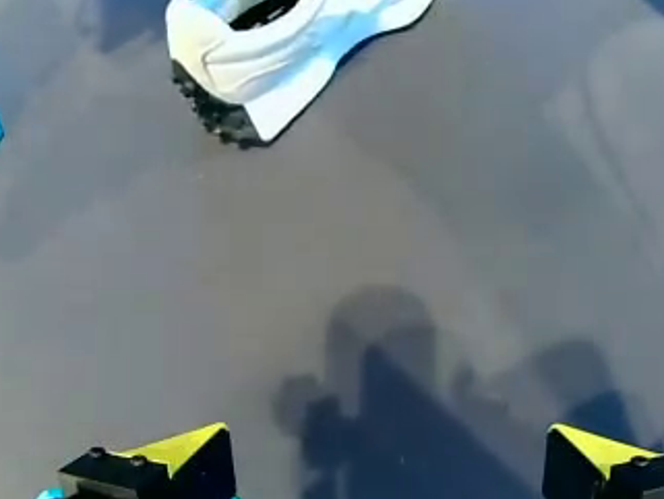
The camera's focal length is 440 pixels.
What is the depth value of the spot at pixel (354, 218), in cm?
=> ~29.6 cm
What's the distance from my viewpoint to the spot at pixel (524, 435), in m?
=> ~0.241 m
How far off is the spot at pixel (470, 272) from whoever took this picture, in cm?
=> ~27.4 cm
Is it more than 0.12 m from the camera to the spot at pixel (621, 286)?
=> yes
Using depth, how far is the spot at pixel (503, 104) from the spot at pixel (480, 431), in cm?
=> ~23.5 cm
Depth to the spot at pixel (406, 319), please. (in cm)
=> ~27.3 cm
